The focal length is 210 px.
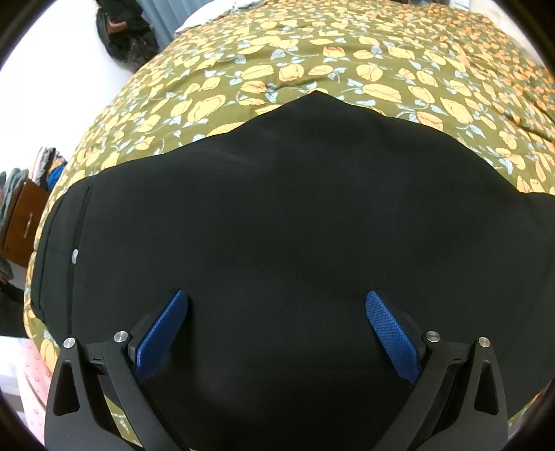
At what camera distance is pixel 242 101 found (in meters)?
0.203

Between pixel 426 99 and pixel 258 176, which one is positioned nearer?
pixel 258 176

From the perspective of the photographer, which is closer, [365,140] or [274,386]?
[274,386]

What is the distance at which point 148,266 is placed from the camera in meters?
0.104

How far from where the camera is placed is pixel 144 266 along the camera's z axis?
104 millimetres

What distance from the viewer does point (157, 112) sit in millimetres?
248

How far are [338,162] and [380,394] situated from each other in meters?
0.132

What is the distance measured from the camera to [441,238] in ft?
0.311

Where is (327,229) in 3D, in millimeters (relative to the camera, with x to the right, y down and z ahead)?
(27, 0, 109)

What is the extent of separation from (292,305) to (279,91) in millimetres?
228

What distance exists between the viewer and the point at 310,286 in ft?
0.323

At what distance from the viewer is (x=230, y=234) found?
108 mm

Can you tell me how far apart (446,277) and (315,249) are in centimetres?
7.7

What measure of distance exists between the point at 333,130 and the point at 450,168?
0.288 feet

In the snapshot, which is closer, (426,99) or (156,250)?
(156,250)

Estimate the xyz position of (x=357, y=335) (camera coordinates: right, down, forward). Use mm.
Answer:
(39, 50, 87)

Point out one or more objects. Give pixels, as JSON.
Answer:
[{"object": "wooden bedside cabinet", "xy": [24, 222]}, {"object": "dark bag", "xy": [121, 31]}, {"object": "small silver button", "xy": [74, 256]}]

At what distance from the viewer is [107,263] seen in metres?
0.106
